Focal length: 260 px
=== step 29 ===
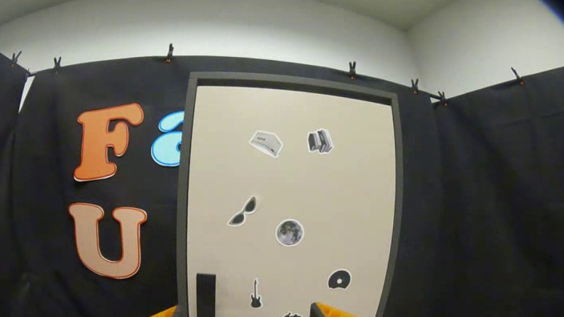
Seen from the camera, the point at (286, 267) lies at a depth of 359 mm.
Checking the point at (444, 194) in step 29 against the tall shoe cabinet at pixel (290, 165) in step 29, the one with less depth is the tall shoe cabinet at pixel (290, 165) in step 29.
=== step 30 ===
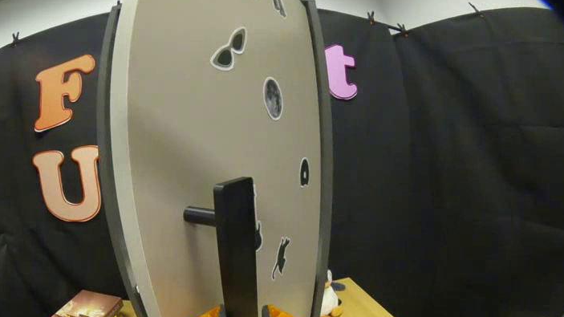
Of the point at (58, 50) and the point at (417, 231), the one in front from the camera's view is the point at (58, 50).
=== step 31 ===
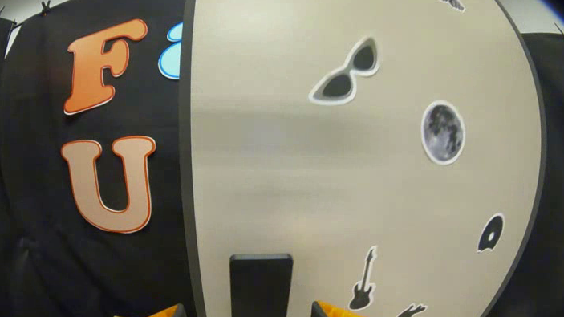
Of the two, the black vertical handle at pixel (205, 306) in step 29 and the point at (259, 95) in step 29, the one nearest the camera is the black vertical handle at pixel (205, 306) in step 29.
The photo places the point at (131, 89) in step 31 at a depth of 560 mm.
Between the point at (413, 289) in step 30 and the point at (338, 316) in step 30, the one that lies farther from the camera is the point at (413, 289) in step 30.
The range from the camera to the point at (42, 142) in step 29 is 700 mm.
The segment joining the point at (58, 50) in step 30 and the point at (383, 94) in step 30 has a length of 1390 mm.
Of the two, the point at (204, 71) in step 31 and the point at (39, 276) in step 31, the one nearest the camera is the point at (204, 71) in step 31.
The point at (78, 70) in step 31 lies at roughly 541 mm from the camera.
